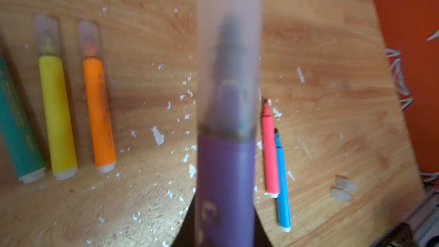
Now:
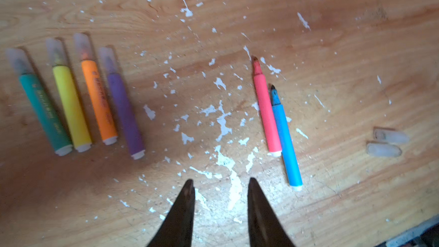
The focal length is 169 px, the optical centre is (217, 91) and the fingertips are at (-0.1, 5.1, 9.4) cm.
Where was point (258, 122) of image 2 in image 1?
[260, 161]
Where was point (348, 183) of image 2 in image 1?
[317, 223]
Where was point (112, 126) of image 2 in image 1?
[112, 149]
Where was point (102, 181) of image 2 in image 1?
[80, 221]
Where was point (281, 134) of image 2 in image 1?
[280, 177]
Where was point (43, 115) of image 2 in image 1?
[9, 121]
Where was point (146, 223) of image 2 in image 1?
out of view
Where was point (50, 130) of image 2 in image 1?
[17, 144]
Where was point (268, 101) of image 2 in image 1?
[273, 143]
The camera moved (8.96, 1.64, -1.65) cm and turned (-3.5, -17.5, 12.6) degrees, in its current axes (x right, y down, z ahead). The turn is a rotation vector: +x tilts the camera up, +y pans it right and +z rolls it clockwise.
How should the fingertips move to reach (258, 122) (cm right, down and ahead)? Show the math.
Match in image 1: (260, 161)
Lens distortion: small
Corrected for the turn = (260, 161) rotated by (3.5, 17.5, -12.6) degrees = (335, 140)
Parallax in x = 335 - 258 = 77 px
Pixels from centre = 335 - 217 = 118 px
Depth = (focal length * move right - pixels from centre * move ahead) / parallax = (169 * 8.96 - 118 * (-1.65)) / 77 = (1514.24 - (-194.7)) / 77 = 1708.94 / 77 = 22.2 cm
Right of the camera ~ 5.3 cm
Down from the camera ~ 3.7 cm
From the fingertips = (right, down, depth) - fingertips = (5.3, 3.7, 22.2) - (-0.1, 5.1, 9.4) = (5.4, -1.4, 12.8) cm
Is that point where the fingertips would close? no
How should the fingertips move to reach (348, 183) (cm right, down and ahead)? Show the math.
Match in image 1: (317, 223)
Lens distortion: small
Corrected for the turn = (317, 223) rotated by (3.5, 17.5, -12.6) degrees = (434, 208)
Parallax in x = 434 - 348 = 86 px
Pixels from centre = 434 - 217 = 217 px
Depth = (focal length * move right - pixels from centre * move ahead) / parallax = (169 * 8.96 - 217 * (-1.65)) / 86 = (1514.24 - (-358.05)) / 86 = 1872.29 / 86 = 21.8 cm
Right of the camera ~ 16.9 cm
Down from the camera ~ 11.1 cm
From the fingertips = (right, down, depth) - fingertips = (16.9, 11.1, 21.8) - (-0.1, 5.1, 9.4) = (17.0, 6.0, 12.4) cm
Is that point where the fingertips would close? no
